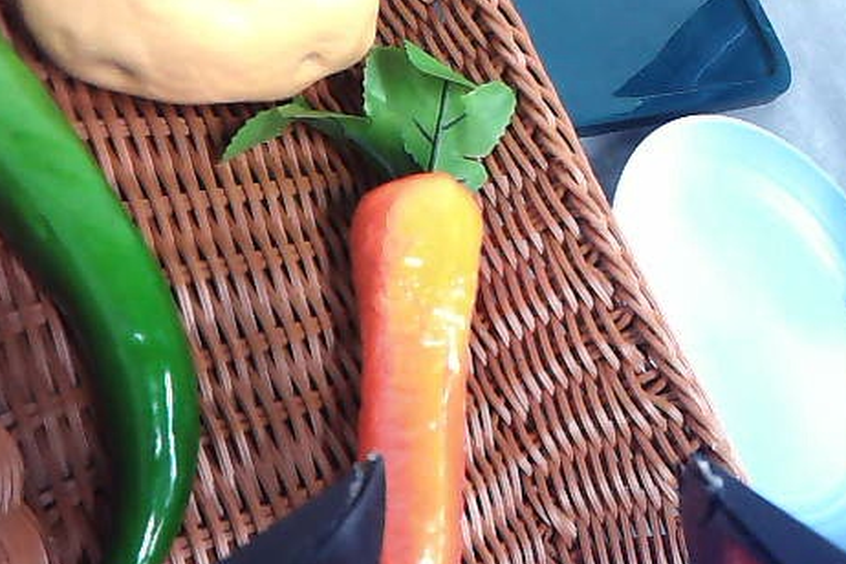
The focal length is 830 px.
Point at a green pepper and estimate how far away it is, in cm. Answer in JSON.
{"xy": [11, 149], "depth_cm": 18.7}
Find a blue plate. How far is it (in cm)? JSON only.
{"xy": [755, 251], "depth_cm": 40.1}
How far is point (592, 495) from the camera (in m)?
0.261
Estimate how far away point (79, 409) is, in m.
0.203
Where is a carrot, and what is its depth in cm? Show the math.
Location: (418, 224)
Edges: (359, 441), (464, 441)
Apparent span = 464 - 359 = 105 px
Physical span ≈ 2.8 cm
Distance = focal length * physical span / apparent span = 830 * 2.8 / 105 = 22.1 cm
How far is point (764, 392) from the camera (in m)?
0.369
